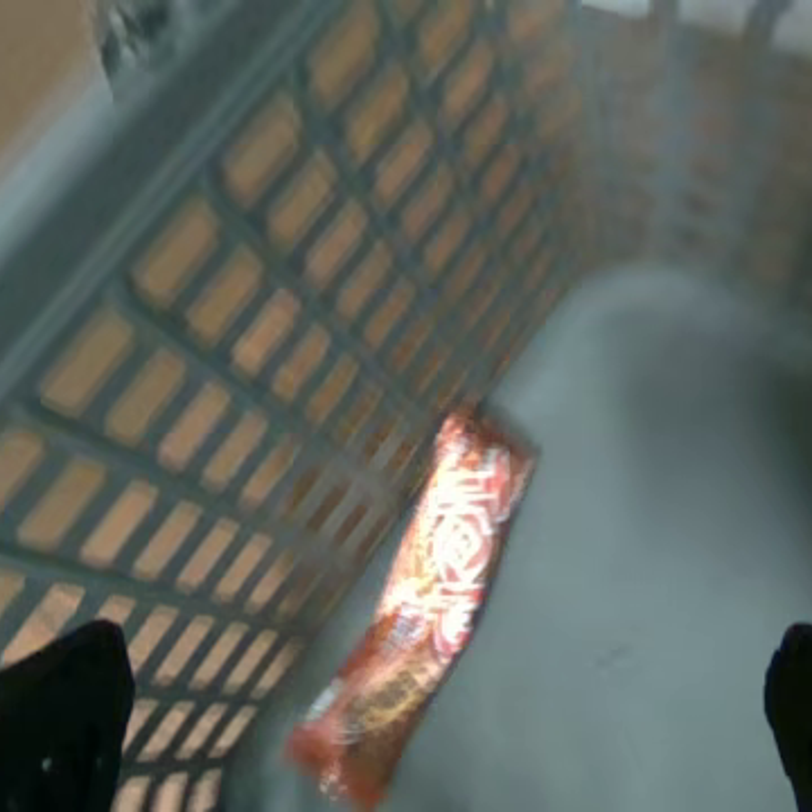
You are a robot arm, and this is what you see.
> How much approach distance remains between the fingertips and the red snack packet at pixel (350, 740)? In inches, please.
5.8in
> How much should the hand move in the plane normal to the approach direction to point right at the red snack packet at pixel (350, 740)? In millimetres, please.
left: 39mm / down: 194mm
